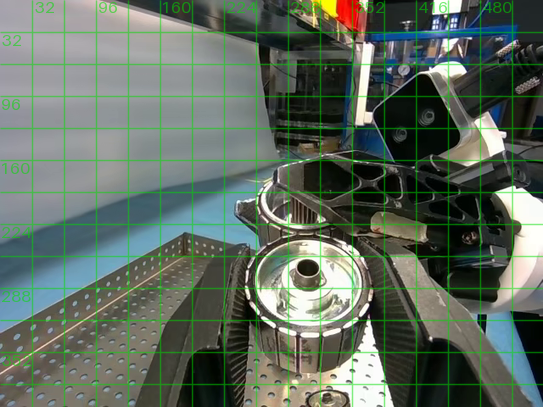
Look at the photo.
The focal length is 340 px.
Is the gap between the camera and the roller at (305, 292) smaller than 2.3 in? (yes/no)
no
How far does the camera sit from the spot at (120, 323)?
13.5 in
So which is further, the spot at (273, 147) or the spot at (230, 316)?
the spot at (273, 147)
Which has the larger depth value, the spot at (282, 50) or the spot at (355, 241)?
the spot at (282, 50)
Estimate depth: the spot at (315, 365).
3.1 in
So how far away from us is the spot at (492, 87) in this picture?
5.4 in
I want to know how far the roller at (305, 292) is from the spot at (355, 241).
1.0 in
